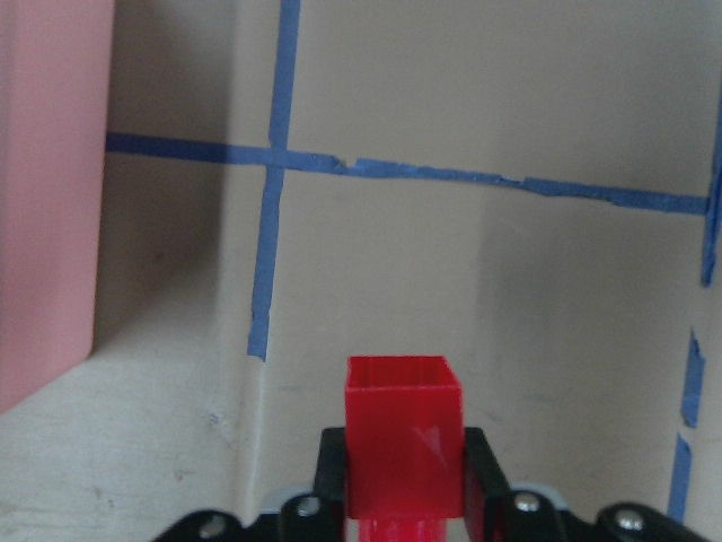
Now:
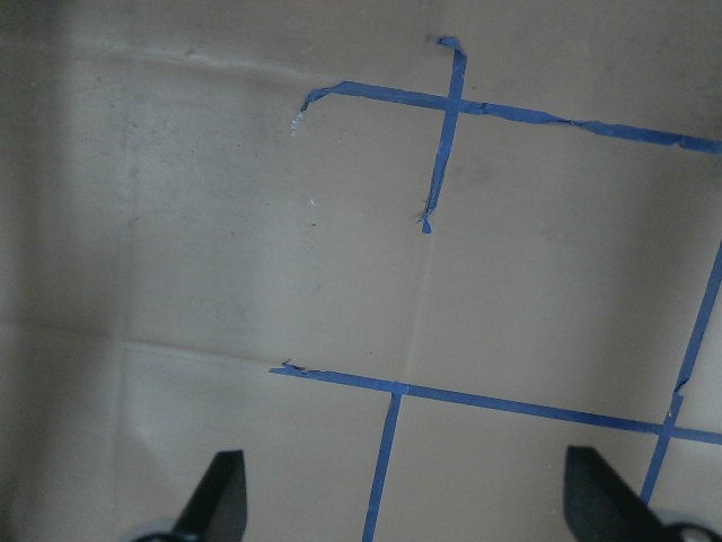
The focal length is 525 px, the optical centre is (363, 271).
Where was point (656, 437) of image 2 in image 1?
out of view
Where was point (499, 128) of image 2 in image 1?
out of view
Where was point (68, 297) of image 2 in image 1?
out of view
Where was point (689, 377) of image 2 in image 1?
out of view
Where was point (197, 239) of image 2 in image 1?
out of view
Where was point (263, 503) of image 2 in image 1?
out of view
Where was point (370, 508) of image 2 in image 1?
out of view
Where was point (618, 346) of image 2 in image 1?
out of view
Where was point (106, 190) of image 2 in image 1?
out of view
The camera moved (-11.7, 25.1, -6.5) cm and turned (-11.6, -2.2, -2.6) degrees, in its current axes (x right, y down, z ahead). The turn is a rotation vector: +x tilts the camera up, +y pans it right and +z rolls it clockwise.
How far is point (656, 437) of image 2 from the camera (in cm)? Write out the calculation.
In image 1: out of view, so can't triangulate
Depth by eye ~ 46.3 cm
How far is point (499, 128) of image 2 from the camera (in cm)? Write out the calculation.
In image 1: out of view, so can't triangulate
Depth by eye ~ 40.9 cm
